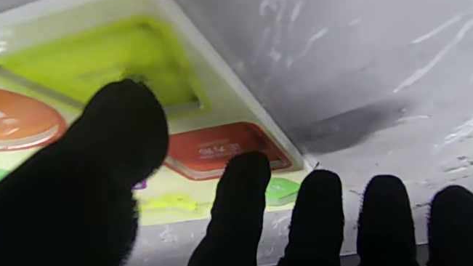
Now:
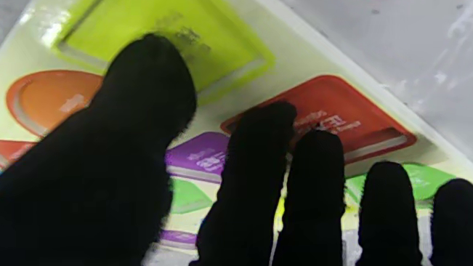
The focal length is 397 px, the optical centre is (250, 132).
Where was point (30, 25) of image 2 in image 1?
moved
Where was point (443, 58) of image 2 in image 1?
[268, 37]
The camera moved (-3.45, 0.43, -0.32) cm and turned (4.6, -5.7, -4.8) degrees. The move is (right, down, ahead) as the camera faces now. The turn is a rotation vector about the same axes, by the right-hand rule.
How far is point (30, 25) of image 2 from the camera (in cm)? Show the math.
In image 1: it moved, so can't triangulate
Depth ≈ 10.4 cm
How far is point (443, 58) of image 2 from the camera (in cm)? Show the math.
In image 1: (268, 37)
Lens distortion: small
Corrected for the turn = (268, 37) rotated by (-4.6, 5.7, 4.8) degrees = (314, 73)
Parallax in x = 314 - 443 = -129 px
Pixels from centre = 314 - 250 = 64 px
Depth = (focal length × move right - pixels from centre × move ahead) / parallax = (397 × (-3.45) - 64 × (-0.32)) / (-129) = (-1369.65 - (-20.48)) / (-129) = -1349.17 / (-129) = 10.5 cm
